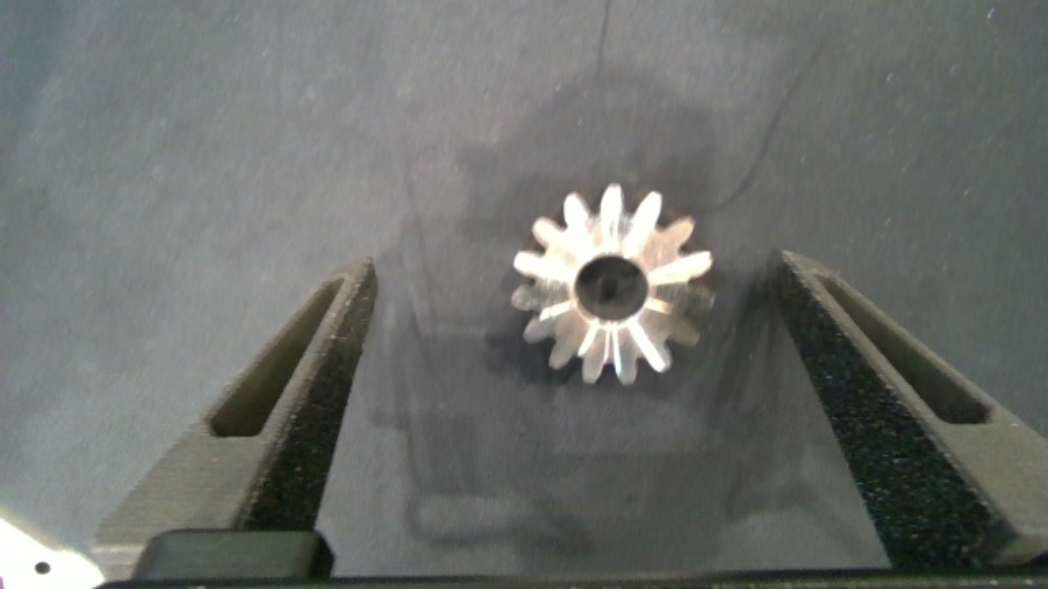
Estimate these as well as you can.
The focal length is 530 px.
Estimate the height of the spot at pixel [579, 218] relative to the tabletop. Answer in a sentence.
Relative to the tabletop, the height of the spot at pixel [579, 218] is 16 mm.
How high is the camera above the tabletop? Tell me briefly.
The camera is 133 mm above the tabletop.
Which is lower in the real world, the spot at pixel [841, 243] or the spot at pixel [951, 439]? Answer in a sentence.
Of the spot at pixel [841, 243] and the spot at pixel [951, 439], the spot at pixel [841, 243] is lower.
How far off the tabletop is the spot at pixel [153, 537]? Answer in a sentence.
Measured up from the tabletop, the spot at pixel [153, 537] is at 86 mm.
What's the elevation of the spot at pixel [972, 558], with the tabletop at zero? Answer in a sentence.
Measured up from the tabletop, the spot at pixel [972, 558] is at 68 mm.
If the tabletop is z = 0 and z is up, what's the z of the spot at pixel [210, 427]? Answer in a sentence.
Measured up from the tabletop, the spot at pixel [210, 427] is at 69 mm.
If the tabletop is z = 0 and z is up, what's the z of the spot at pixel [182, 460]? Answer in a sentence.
Measured up from the tabletop, the spot at pixel [182, 460] is at 75 mm.
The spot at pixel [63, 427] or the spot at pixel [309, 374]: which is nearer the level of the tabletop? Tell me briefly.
The one that's lower is the spot at pixel [63, 427].
